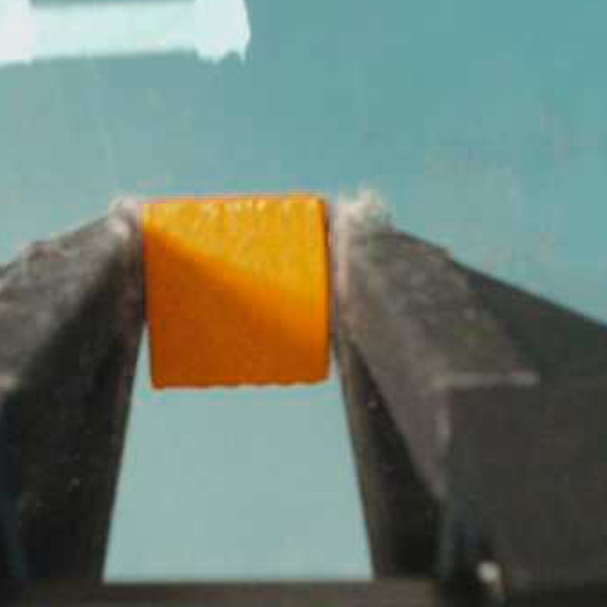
**Question:** Could you tell me the width of the orange block (m)? Roughly is fine.
**Answer:** 0.02 metres

**Question:** If I'm looking through this camera, how far away is the orange block (m)? Roughly is fine.
**Answer:** 0.14 metres

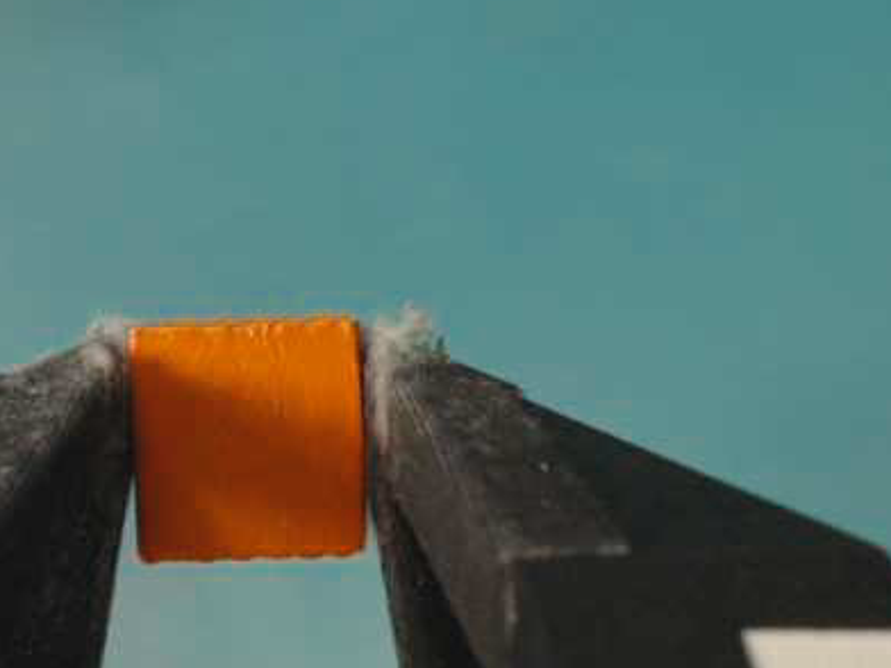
**Question:** If I'm looking through this camera, how far away is the orange block (m)? Roughly is fine.
**Answer:** 0.14 metres

